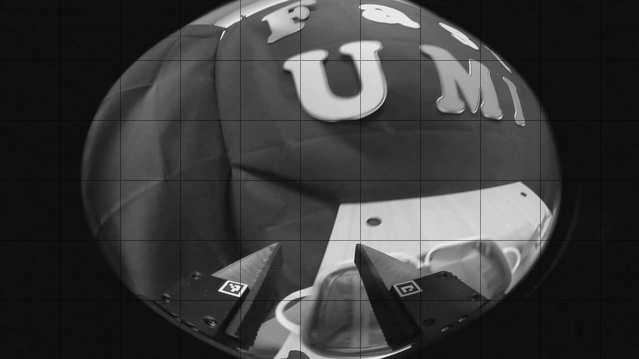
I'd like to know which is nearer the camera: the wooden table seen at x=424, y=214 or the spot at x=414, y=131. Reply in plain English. That would be the spot at x=414, y=131.
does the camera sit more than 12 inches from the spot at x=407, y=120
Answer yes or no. yes
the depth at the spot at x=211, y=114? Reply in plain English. Its depth is about 20.1 inches.
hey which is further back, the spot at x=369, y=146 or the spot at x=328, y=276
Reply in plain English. The spot at x=369, y=146 sits farther back.
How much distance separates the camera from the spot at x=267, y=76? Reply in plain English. It's about 17.0 inches away.
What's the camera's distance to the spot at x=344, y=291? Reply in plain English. 10.9 inches, roughly.
